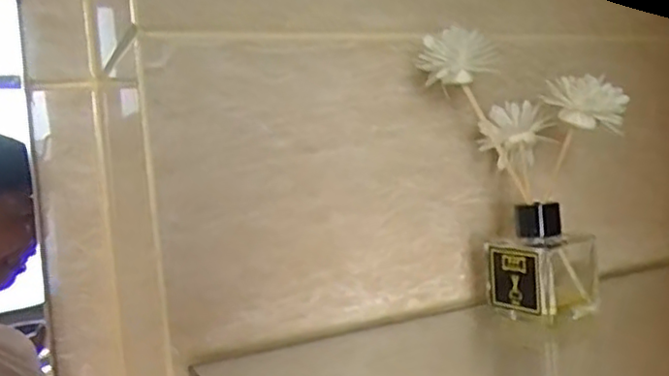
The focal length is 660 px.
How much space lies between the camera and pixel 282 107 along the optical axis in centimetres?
36.1

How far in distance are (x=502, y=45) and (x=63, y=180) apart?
1.085ft

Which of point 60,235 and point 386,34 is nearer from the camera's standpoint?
point 386,34

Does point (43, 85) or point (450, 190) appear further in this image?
point (43, 85)

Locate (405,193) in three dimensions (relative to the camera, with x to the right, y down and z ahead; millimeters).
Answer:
(42, 3, 387)

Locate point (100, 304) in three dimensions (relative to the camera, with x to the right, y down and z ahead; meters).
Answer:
(-0.174, 0.087, 0.490)

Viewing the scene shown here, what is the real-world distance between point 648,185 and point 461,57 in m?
0.22

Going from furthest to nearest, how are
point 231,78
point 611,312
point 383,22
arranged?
1. point 611,312
2. point 383,22
3. point 231,78

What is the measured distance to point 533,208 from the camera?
354mm

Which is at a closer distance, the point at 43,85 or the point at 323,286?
the point at 323,286

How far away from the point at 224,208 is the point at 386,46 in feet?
0.44

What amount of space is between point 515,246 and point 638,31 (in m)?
0.22

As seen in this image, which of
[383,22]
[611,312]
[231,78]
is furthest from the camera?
[611,312]

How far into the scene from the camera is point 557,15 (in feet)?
1.45

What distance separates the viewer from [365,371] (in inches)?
14.79

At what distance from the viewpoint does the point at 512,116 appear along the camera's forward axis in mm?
368

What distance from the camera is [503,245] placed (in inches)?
13.89

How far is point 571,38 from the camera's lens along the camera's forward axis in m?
0.44

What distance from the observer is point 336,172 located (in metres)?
0.37

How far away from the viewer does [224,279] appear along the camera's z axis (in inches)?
13.70

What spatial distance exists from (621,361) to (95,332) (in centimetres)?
37.8

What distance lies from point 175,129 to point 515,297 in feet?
0.64

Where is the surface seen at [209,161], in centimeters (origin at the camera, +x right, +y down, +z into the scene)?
(-6.5, -1.4, 34.2)
